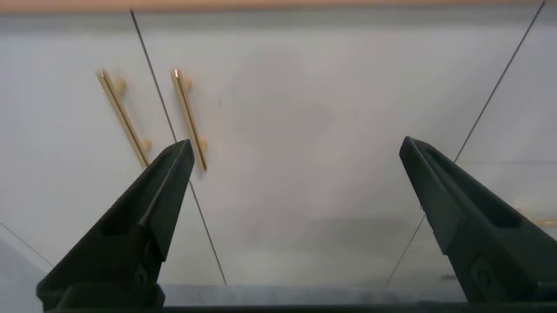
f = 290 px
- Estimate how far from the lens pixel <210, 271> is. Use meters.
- 0.732 m
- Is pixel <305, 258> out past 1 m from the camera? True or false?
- false
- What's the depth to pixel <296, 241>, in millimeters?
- 611 mm
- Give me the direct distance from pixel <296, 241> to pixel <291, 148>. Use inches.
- 11.3 in
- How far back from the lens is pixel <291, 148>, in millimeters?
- 397 mm
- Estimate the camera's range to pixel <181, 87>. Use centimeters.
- 31.6 cm
